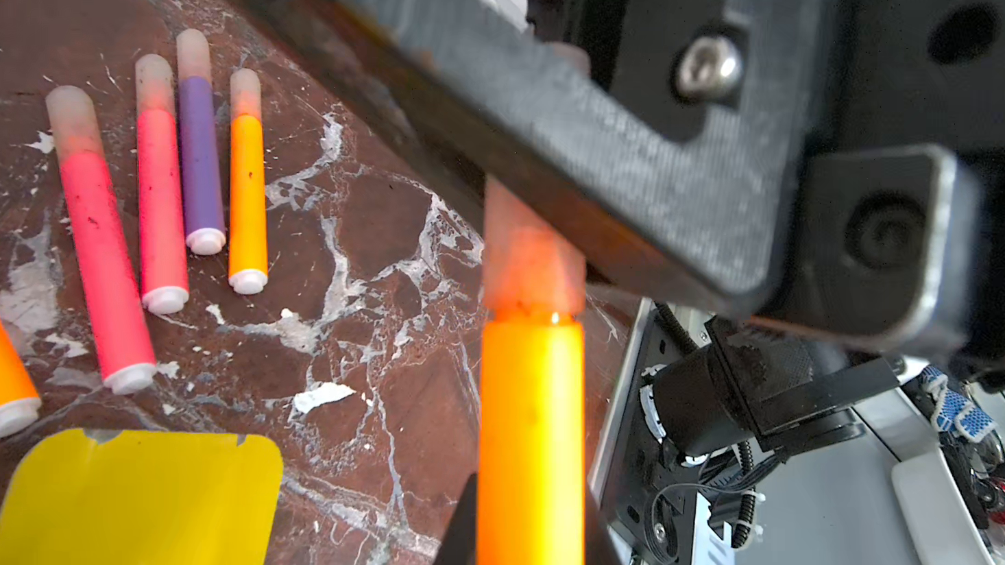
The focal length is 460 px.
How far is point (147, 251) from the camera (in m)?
0.195
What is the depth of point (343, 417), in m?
0.219
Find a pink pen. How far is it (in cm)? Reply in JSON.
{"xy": [127, 356], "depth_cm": 17.1}
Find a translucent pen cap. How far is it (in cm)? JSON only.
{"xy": [72, 113], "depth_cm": 20.2}
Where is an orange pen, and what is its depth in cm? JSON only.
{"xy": [7, 416], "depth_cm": 14.7}
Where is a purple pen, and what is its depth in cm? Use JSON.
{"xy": [199, 162], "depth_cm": 22.7}
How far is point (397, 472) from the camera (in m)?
0.221
